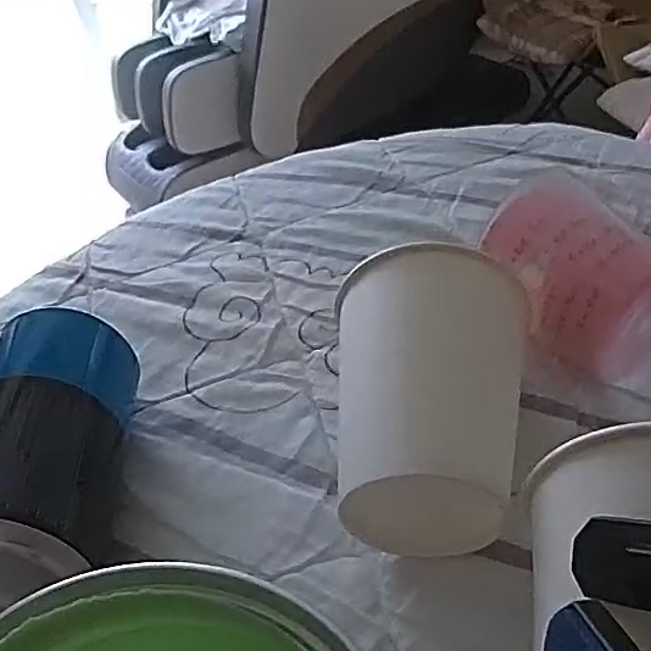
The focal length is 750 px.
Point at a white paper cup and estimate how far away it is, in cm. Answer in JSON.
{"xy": [429, 315], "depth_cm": 23.3}
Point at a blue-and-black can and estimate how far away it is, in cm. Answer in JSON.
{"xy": [23, 507], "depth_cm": 22.8}
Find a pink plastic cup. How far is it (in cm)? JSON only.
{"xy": [606, 293], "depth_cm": 23.9}
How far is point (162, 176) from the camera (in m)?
1.744
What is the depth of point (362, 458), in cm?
21.6
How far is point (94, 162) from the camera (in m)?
2.422
